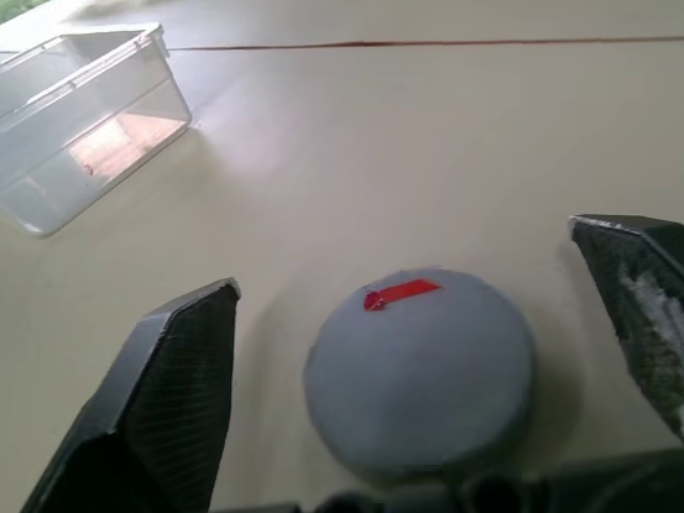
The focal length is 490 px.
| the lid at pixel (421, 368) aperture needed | 4.3 cm |
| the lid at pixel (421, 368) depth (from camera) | 8.5 cm |
